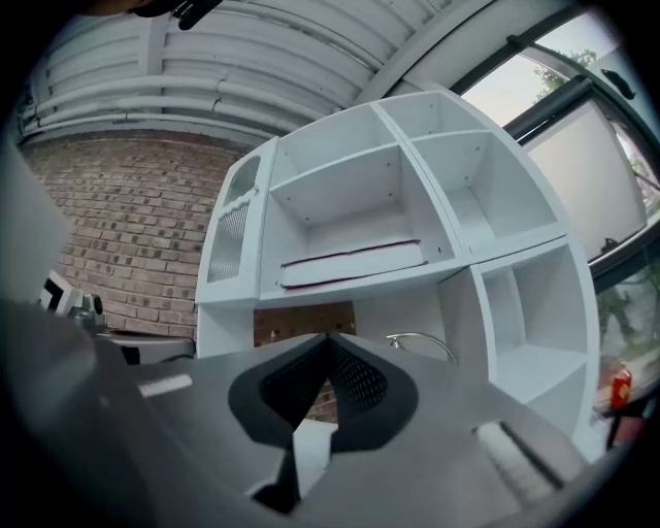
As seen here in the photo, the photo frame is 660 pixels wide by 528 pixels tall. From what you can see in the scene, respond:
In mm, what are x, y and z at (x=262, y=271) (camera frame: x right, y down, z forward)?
(-164, 29, 356)

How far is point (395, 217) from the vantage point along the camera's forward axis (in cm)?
52.2

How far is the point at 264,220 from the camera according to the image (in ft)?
1.313

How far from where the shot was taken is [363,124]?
0.506m

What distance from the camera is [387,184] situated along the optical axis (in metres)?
0.451

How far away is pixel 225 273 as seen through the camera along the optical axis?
391 mm

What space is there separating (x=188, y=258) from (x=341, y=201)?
790 millimetres

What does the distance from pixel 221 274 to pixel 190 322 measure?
0.430m

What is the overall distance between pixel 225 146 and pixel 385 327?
173.7cm

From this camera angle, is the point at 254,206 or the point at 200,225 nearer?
the point at 254,206

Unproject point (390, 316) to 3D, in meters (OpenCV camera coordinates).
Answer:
(0.323, 0.305, 0.786)

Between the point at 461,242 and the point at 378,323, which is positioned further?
the point at 378,323

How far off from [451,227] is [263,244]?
40.8 cm

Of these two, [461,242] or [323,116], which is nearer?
[461,242]

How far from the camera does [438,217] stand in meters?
0.243

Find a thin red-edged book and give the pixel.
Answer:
[351, 264]

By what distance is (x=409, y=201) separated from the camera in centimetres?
40.4

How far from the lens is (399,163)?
373mm
